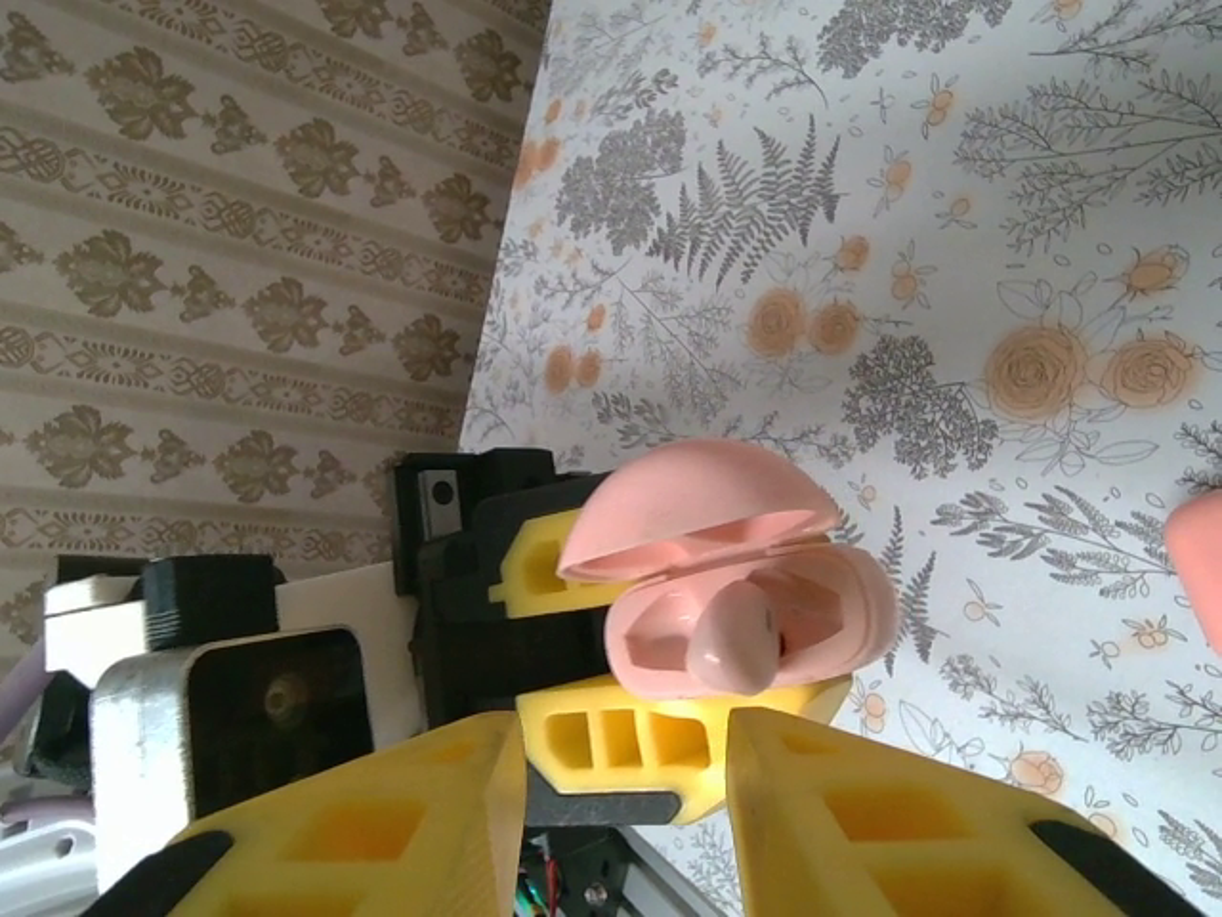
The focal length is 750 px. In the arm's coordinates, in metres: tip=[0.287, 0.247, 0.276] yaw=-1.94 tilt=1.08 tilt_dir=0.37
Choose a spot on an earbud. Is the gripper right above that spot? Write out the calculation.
Earbud: pixel (736, 639)
Where the gripper would land: (1220, 682)
Offset right in the image ≈ 0.002 m
Offset up in the image ≈ 0.012 m
Image right, in the arm's axes = (cos(yaw), sin(yaw)) = (cos(-1.94), sin(-1.94)) = (-0.361, -0.933)
Image up, in the arm's axes = (-sin(yaw), cos(yaw)) = (0.933, -0.361)
Move = offset right × image right + offset up × image up = 0.002 × (-0.361, -0.933) + 0.012 × (0.933, -0.361) = (0.010, -0.006) m
Goal = tip + move = (0.287, 0.247) + (0.010, -0.006) = (0.297, 0.241) m
Length of the move = √(0.010² + (-0.006)²) = 0.012 m
Lined up (within 0.02 m)? 0.012 < 0.02, so yes
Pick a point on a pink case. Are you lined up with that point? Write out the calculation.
Pink case: pixel (745, 602)
Where the gripper would land: (1220, 682)
Offset right in the image ≈ 0.002 m
Offset up in the image ≈ 0.018 m
Image right, in the arm's axes = (cos(yaw), sin(yaw)) = (cos(-1.94), sin(-1.94)) = (-0.361, -0.933)
Image up, in the arm's axes = (-sin(yaw), cos(yaw)) = (0.933, -0.361)
Move = offset right × image right + offset up × image up = 0.002 × (-0.361, -0.933) + 0.018 × (0.933, -0.361) = (0.016, -0.008) m
Goal = tip + move = (0.287, 0.247) + (0.016, -0.008) = (0.303, 0.239) m
Length of the move = √(0.016² + (-0.008)²) = 0.018 m
Lined up (within 0.02 m)? 0.018 < 0.02, so yes
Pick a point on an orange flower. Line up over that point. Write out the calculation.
Orange flower: pixel (774, 325)
Where the gripper would land: (1220, 682)
Offset right in the image ≈ -0.170 m
Offset up in the image ≈ 0.195 m
Image right, in the arm's axes = (cos(yaw), sin(yaw)) = (cos(-1.94), sin(-1.94)) = (-0.361, -0.933)
Image up, in the arm's axes = (-sin(yaw), cos(yaw)) = (0.933, -0.361)
Move = offset right × image right + offset up × image up = -0.170 × (-0.361, -0.933) + 0.195 × (0.933, -0.361) = (0.243, 0.088) m
Goal = tip + move = (0.287, 0.247) + (0.243, 0.088) = (0.530, 0.335) m
Length of the move = √(0.243² + 0.088²) = 0.258 m
Lined up already (within 0.02 m)? 0.258 ≥ 0.02, so no
